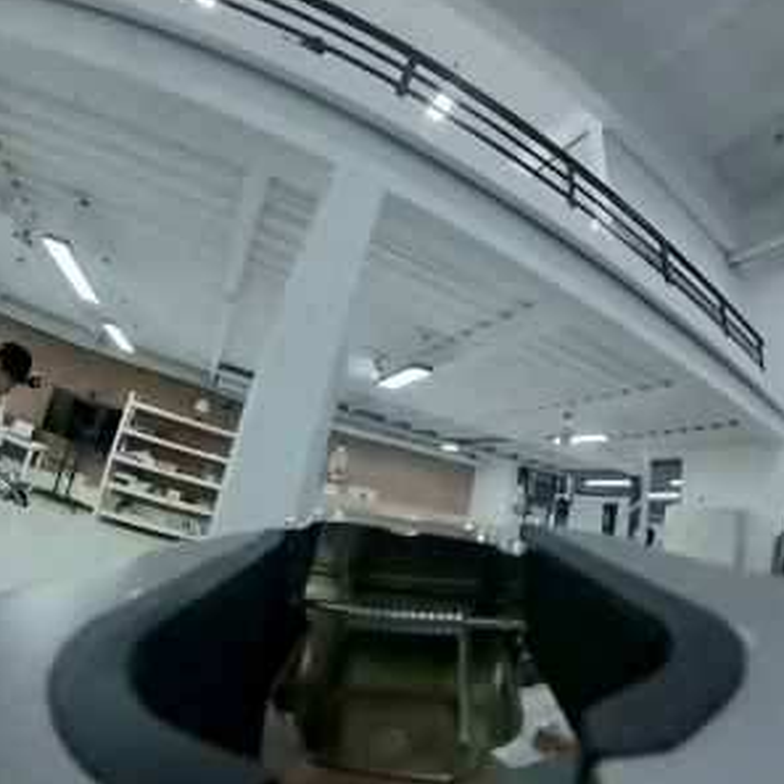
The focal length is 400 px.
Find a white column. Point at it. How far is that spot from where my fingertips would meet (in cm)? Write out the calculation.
Where the fingertips would meet: at (430, 529), depth ≈ 11.0 cm
White column: at (304, 347), depth ≈ 120.6 cm
Ahead = object depth - fingertip depth = 120.6 - 11.0 = 109.6 cm
Right of the fingertips ≈ -31.0 cm
Down from the fingertips ≈ -5.0 cm
Distance = √(ahead² + right² + down²) = √(109.6² + (-31.0)² + (-5.0)²) = 114.0 cm
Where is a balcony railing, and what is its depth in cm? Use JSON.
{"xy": [360, 40], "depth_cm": 189.0}
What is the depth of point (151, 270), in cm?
311.8
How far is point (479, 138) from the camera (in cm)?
216.1
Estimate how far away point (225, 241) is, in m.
2.482
